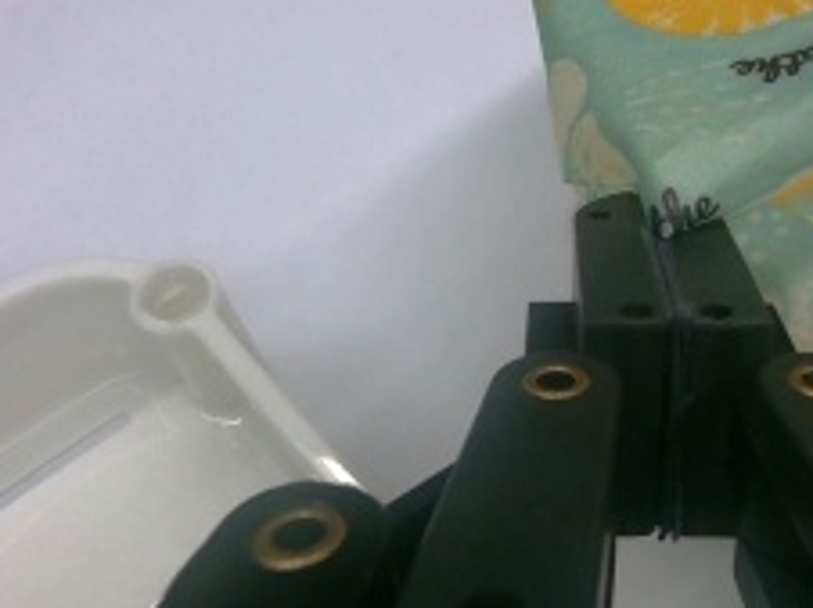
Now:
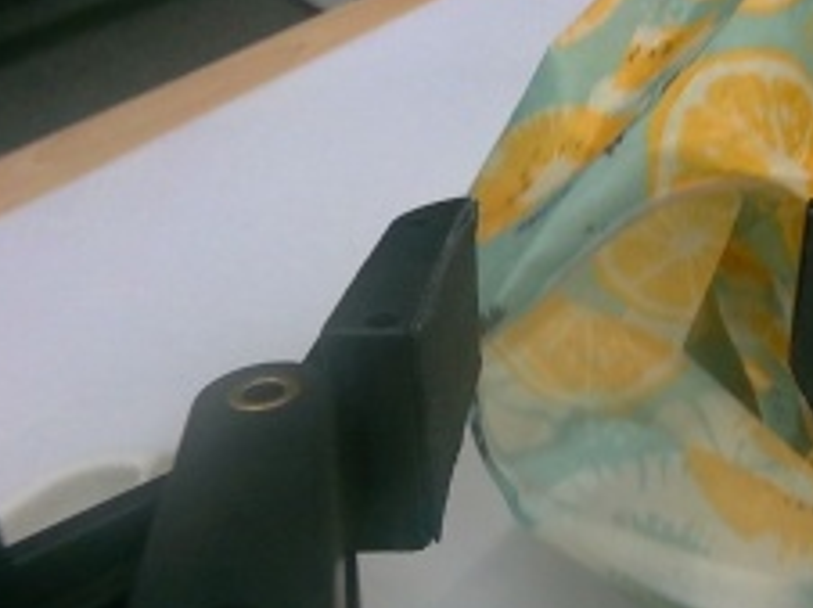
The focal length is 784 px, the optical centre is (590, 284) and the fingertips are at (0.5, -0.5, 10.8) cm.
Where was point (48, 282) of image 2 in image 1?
[27, 67]
